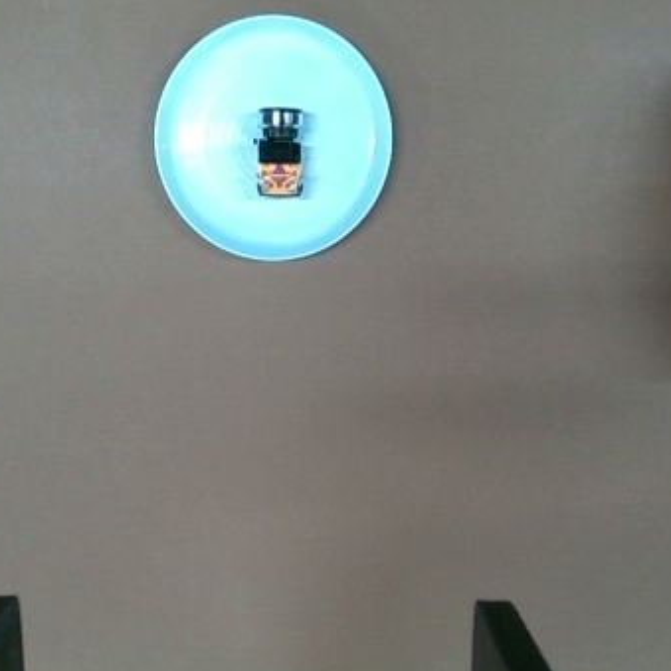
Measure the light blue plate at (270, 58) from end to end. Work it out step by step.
True size ≈ 18.7 cm
Edge pixels: (273, 16), (273, 260)
Size in pixels = 260 − 16 = 244 px
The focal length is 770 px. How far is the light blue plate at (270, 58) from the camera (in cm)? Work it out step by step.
Depth = focal length × true size ÷ size in pixels = 770 × 18.7 ÷ 244 = 59.0 cm
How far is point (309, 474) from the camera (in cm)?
67.6
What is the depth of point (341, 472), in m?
0.675
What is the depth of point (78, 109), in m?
0.617
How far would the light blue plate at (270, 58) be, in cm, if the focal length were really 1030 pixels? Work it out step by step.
Depth = focal length × true size ÷ size in pixels = 1030 × 18.7 ÷ 244 = 78.9 cm
